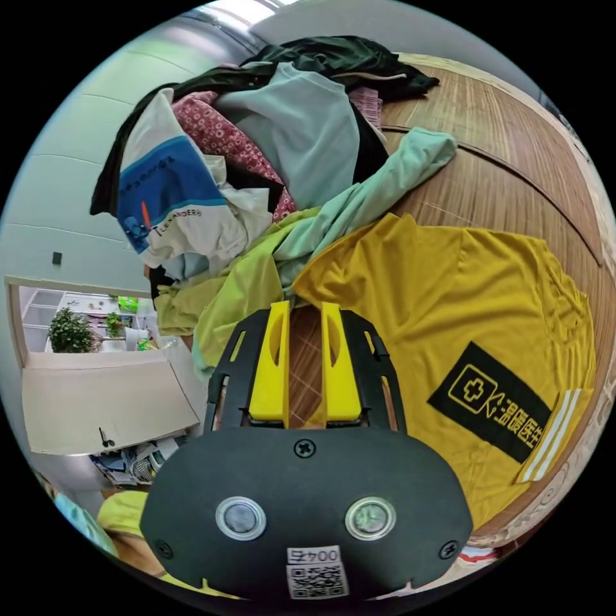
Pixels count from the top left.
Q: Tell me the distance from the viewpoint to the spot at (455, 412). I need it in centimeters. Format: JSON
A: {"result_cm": 19.5}
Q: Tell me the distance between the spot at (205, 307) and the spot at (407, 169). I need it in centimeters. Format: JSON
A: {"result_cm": 50.9}
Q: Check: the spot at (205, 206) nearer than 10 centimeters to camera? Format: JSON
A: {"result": false}
